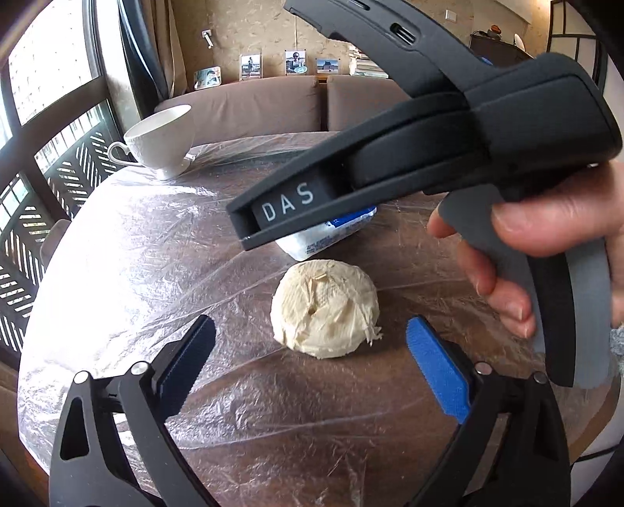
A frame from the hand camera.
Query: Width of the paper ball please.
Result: About 5.5 cm.
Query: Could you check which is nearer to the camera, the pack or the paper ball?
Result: The paper ball.
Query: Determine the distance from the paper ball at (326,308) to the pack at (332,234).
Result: About 5.8 cm.
